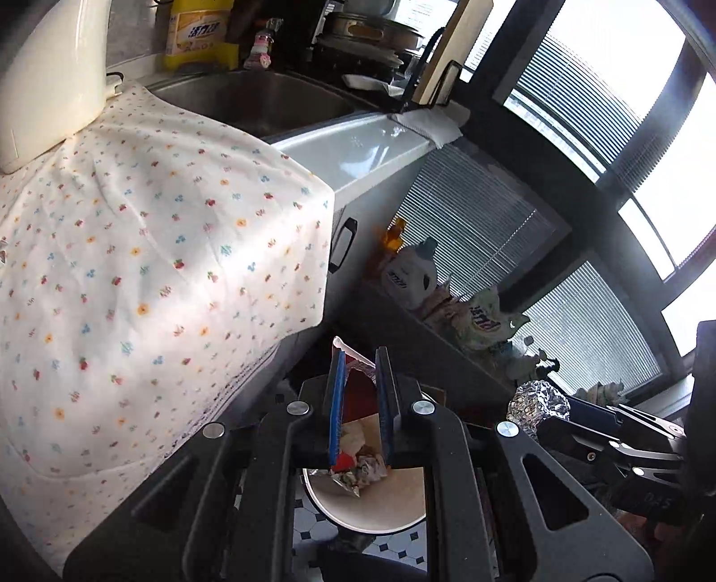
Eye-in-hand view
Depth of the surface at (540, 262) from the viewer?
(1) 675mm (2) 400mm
(1) 675mm
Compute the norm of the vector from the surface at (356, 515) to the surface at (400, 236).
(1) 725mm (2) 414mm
(1) 725mm
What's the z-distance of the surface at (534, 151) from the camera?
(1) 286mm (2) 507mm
(2) 507mm
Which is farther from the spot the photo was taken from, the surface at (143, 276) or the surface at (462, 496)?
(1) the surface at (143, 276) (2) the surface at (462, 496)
(1) the surface at (143, 276)
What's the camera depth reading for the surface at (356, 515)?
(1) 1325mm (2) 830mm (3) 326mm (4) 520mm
(3) 326mm
